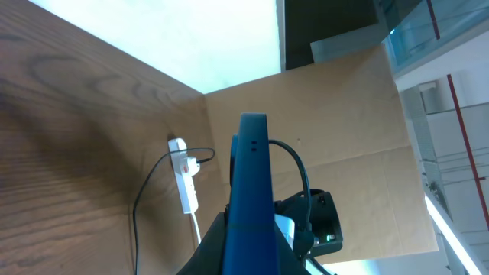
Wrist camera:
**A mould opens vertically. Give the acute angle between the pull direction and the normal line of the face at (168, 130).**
Approximately 0 degrees.

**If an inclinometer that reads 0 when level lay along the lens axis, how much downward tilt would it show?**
Approximately 9 degrees.

